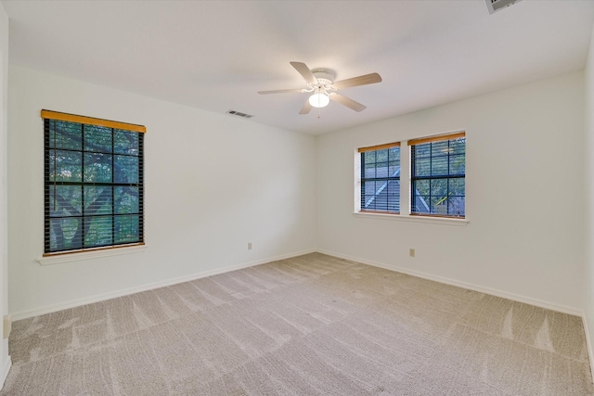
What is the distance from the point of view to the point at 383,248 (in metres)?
4.26

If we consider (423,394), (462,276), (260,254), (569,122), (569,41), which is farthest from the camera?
(260,254)

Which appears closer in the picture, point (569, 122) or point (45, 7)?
point (45, 7)

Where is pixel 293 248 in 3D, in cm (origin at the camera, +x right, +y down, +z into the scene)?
(-6, 98, 506)

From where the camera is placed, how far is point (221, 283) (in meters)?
3.57

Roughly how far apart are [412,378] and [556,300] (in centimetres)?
216

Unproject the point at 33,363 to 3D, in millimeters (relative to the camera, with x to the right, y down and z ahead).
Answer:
(-1925, 1209, 1898)

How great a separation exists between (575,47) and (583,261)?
6.42 ft

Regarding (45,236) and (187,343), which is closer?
(187,343)

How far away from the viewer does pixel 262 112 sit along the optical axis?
3.86 metres

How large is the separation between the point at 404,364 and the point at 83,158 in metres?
3.74

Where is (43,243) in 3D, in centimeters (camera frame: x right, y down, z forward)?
(-262, 47, 267)

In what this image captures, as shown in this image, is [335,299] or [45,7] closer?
[45,7]

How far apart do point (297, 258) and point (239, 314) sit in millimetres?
2310

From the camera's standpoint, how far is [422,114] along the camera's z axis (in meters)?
3.74

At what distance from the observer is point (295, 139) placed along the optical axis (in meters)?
5.05

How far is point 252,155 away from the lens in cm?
441

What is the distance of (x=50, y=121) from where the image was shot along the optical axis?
8.97 feet

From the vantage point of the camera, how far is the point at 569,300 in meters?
2.64

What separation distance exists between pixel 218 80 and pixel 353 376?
9.68 feet

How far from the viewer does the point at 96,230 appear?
3.02 meters

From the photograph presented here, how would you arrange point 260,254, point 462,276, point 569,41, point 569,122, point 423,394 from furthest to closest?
1. point 260,254
2. point 462,276
3. point 569,122
4. point 569,41
5. point 423,394

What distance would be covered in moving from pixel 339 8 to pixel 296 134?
3.36 meters
